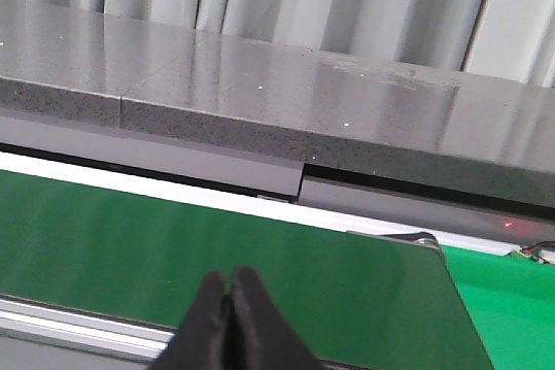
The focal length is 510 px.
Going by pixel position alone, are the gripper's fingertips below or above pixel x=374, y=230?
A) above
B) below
B
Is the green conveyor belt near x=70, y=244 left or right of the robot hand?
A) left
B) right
A
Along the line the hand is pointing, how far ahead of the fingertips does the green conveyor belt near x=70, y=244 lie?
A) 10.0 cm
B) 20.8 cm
B
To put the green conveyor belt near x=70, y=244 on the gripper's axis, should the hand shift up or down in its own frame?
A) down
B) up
A
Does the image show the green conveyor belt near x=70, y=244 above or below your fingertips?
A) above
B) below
A
